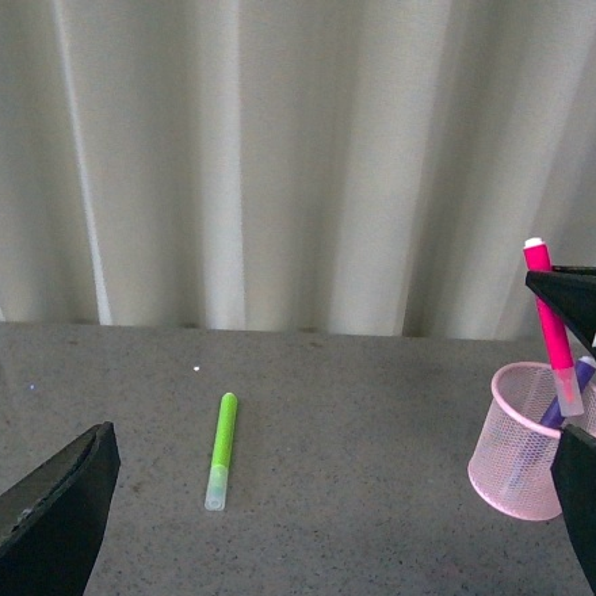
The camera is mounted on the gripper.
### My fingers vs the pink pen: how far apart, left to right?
The lateral offset of the pink pen from the gripper fingertips is 153 millimeters to the right.

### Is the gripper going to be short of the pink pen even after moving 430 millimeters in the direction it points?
nope

